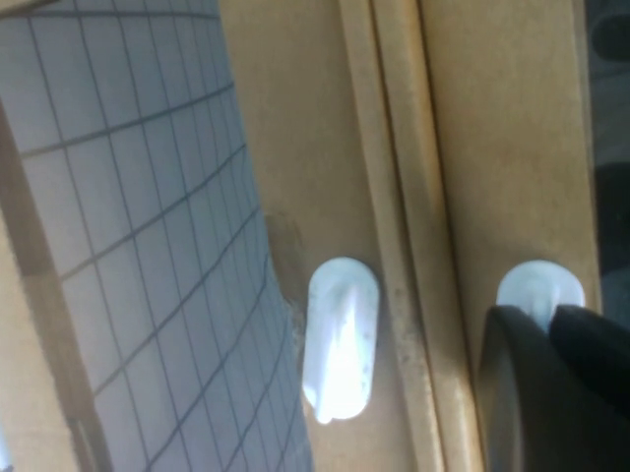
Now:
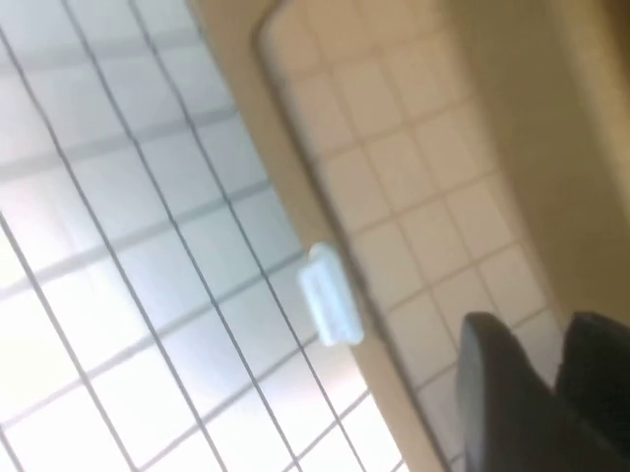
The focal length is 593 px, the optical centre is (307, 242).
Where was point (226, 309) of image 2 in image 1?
out of view
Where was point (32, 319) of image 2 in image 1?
out of view
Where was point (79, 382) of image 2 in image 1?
out of view
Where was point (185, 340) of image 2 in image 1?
out of view
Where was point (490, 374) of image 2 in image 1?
on the gripper
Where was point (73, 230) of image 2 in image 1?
out of view
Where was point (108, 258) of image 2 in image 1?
out of view
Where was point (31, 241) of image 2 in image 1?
out of view
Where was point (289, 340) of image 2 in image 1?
out of view
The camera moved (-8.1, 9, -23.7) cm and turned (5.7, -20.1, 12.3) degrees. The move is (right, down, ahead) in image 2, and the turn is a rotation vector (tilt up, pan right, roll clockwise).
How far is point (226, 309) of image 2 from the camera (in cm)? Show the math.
In image 1: out of view, so can't triangulate
Depth ≈ 33.6 cm
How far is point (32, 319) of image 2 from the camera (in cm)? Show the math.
In image 1: out of view, so can't triangulate
Depth ≈ 27.0 cm
